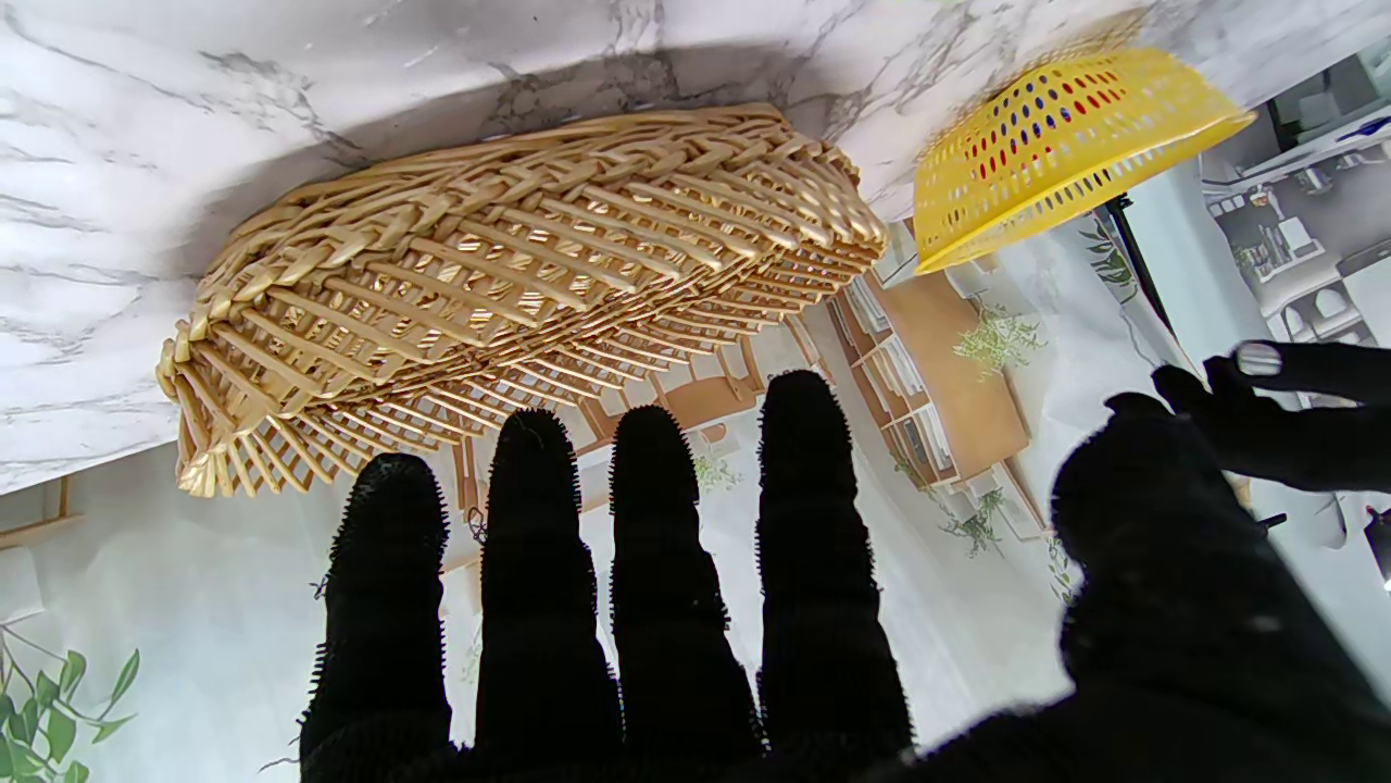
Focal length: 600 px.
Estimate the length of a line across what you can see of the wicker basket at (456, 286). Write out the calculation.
Real size ≈ 26.6 cm
Edge pixels: (159, 382), (854, 167)
Apparent size = √((854 − 159)² + (382 − 167)²) = 727 px
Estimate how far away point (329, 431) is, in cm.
29.9
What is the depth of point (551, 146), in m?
0.197
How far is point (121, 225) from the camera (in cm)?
17.2
